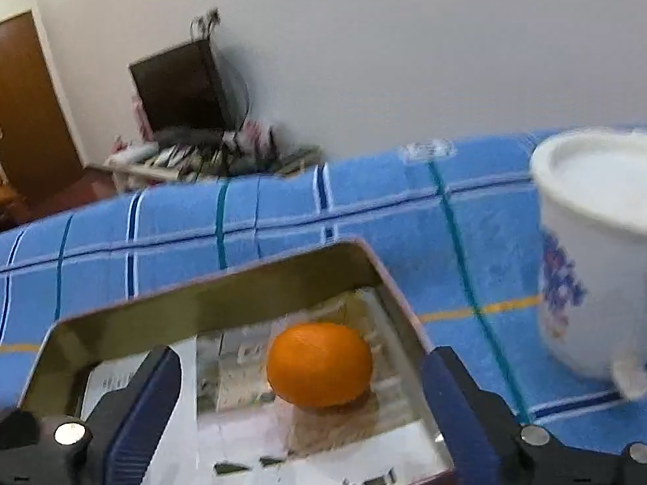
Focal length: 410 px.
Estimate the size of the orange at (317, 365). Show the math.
Real span ≈ 4.8 cm
Endpoints: (266, 365), (372, 365)
Span in the image = 372 - 266 = 106 px
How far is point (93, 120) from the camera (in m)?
3.310
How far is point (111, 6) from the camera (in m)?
2.127
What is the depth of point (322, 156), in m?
1.596
